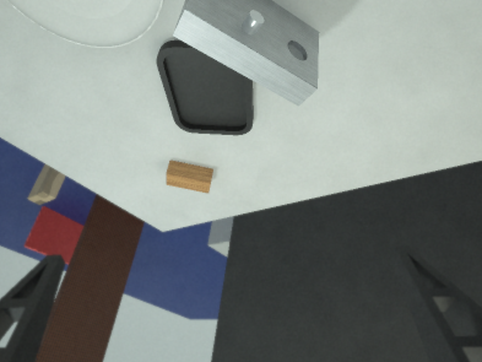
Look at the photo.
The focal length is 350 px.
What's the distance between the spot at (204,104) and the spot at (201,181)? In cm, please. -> Around 12.3 centimetres
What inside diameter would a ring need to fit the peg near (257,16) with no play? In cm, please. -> Around 1.2 centimetres
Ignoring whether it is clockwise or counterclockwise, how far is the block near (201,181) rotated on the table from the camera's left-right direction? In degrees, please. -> Around 10°
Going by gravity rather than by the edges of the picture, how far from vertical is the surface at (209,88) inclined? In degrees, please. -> Around 90°
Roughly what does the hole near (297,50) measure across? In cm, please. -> Around 1.9 centimetres
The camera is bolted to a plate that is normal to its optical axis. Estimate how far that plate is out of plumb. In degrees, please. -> Around 33°
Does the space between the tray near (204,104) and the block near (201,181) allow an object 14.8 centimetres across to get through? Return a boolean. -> False
